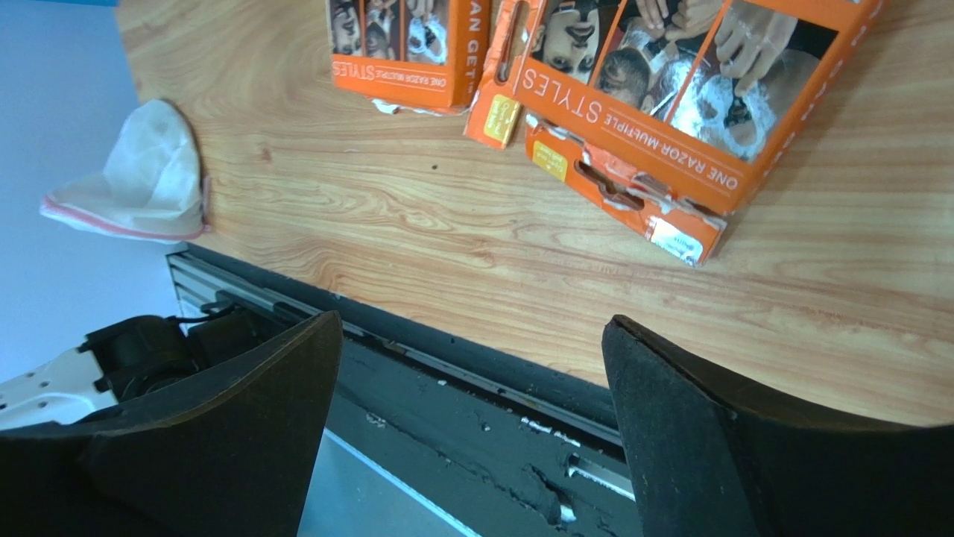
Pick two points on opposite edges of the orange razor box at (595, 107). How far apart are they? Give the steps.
True span ≈ 14.0 cm
Endpoints: (472, 107), (814, 107)
Apparent span = 814 - 472 = 342 px
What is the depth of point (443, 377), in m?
0.341
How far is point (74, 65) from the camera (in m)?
0.603
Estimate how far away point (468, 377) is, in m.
0.338
